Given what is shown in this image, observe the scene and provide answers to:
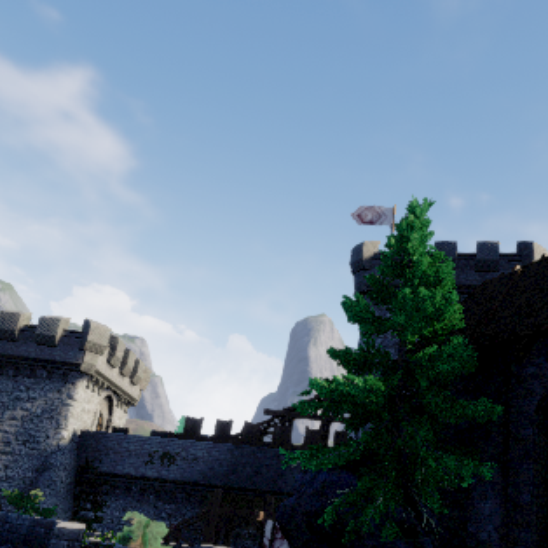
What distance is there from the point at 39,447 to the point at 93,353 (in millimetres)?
6582

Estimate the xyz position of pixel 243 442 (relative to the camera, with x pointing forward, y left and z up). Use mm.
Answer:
(35401, 1886, -10978)

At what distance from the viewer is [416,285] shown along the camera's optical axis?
12.6 metres

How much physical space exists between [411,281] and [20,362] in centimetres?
3173

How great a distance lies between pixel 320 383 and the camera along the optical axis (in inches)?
455

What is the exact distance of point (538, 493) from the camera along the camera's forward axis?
11026 millimetres

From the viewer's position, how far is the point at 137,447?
118ft

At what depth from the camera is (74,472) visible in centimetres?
3544

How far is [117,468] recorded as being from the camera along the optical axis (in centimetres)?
3553

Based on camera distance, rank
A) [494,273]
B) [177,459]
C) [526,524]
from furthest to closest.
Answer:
[177,459] > [494,273] > [526,524]

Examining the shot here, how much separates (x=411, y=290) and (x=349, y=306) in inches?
77.8

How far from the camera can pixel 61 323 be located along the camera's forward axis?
3803cm

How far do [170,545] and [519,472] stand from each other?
533 inches

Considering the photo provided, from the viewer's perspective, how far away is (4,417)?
3632 centimetres

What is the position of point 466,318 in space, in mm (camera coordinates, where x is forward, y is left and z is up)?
(15816, -5701, -1323)

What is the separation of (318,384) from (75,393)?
2909 cm

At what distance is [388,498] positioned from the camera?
34.6ft

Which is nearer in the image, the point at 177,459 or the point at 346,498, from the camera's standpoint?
the point at 346,498

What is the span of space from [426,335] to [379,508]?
4.24m

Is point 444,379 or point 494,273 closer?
point 444,379

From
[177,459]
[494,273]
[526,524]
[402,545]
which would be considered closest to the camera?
[402,545]

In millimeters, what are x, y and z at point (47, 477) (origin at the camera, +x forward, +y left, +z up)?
(34307, 13458, -12453)
